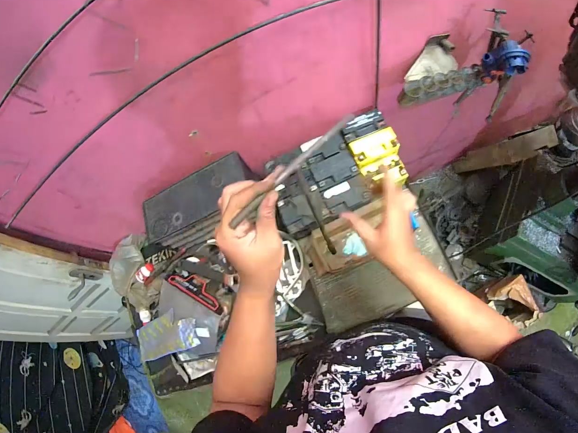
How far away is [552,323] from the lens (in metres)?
1.10

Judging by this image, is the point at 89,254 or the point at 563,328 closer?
the point at 89,254

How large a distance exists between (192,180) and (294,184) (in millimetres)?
255

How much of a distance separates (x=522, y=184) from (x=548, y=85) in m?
1.08

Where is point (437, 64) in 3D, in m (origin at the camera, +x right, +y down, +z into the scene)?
(0.333, -0.357, 0.539)

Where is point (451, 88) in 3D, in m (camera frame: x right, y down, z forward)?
(0.344, -0.280, 0.507)

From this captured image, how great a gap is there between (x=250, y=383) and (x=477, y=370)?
0.29 meters

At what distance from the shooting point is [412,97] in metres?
0.51

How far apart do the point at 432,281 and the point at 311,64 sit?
468 millimetres

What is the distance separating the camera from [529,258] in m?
0.85

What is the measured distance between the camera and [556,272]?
78.9 cm

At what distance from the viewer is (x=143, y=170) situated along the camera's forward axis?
651 mm

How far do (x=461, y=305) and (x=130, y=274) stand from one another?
926mm

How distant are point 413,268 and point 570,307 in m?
1.67

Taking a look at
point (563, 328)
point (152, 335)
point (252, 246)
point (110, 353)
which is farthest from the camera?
point (110, 353)

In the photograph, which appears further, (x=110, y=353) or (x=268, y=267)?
(x=110, y=353)

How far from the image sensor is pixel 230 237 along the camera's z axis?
30.4 cm

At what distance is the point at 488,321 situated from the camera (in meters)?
0.32

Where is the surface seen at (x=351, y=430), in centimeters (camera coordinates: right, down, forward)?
(5.2, 21.2, 22.1)

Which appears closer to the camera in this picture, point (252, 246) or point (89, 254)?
point (252, 246)

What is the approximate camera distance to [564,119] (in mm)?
1049

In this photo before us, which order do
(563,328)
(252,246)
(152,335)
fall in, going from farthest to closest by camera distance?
(563,328)
(152,335)
(252,246)

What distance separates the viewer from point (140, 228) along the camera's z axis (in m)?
0.88
